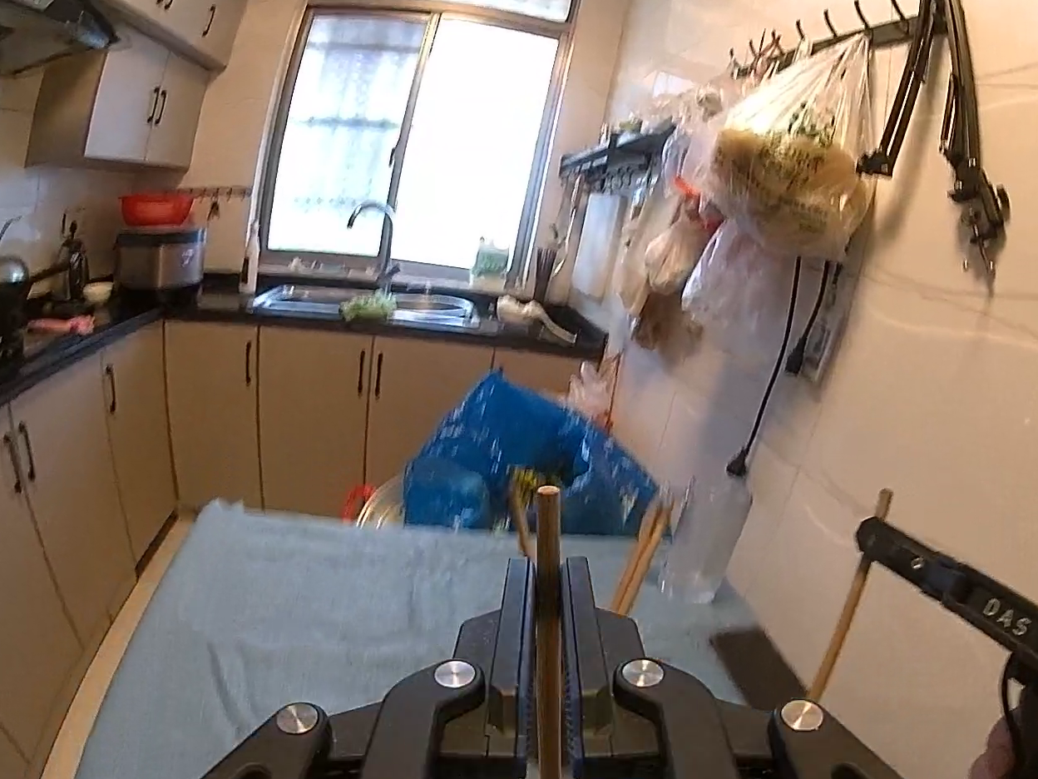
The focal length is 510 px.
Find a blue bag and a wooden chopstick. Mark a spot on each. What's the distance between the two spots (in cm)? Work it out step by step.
Blue bag: pixel (511, 460), depth ≈ 95.1 cm
Wooden chopstick: pixel (550, 685), depth ≈ 11.5 cm
Difference across the image ≈ 7.3 cm
Depth difference = 95.1 - 11.5 = 83.6 cm
Distance = √(difference across the image² + depth difference²) = √(7.3² + 83.6²) = 83.9 cm
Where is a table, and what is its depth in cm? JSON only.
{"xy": [286, 618], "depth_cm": 44.1}
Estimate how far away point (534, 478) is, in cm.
98.9
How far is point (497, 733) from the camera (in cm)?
6.8
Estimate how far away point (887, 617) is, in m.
0.507
